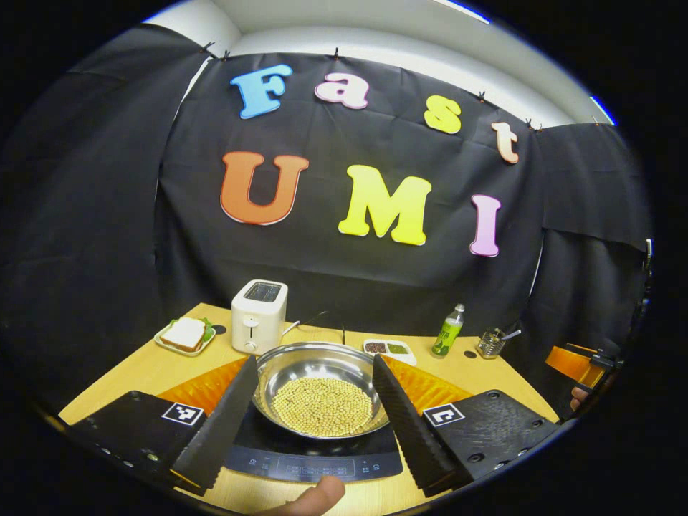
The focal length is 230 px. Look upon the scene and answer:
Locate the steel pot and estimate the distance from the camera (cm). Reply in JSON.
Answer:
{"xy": [318, 387], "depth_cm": 36.8}

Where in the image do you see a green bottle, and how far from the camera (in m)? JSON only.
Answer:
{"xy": [448, 330], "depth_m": 0.593}

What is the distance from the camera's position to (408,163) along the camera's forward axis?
0.769 m

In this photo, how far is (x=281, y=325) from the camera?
57.6 centimetres

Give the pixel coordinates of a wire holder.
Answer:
(491, 343)

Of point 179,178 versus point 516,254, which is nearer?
point 179,178

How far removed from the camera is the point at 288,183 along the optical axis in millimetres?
727

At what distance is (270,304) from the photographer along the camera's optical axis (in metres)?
0.515

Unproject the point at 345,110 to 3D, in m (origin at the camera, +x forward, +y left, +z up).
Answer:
(0.686, -0.024, 0.624)

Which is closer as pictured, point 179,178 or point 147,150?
point 147,150

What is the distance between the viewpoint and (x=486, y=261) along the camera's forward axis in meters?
0.858

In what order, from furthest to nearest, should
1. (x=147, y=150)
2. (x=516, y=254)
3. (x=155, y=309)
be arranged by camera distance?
(x=516, y=254) → (x=155, y=309) → (x=147, y=150)

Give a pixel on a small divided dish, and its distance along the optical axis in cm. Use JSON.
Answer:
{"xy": [390, 349], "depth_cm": 63.9}

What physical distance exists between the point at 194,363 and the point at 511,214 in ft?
4.244

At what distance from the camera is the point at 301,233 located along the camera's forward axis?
77.2 cm

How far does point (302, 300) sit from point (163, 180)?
2.545 feet

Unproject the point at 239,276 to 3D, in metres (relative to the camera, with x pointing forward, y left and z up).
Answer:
(0.768, 0.377, -0.075)

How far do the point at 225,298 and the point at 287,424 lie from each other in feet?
2.157

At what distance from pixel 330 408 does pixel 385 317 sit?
0.592 meters

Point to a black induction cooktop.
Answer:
[309,459]

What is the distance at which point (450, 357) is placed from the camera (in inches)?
24.75

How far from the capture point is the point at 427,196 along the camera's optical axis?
79.2 centimetres

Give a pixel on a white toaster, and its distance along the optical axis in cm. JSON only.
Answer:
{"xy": [259, 315], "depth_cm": 47.0}
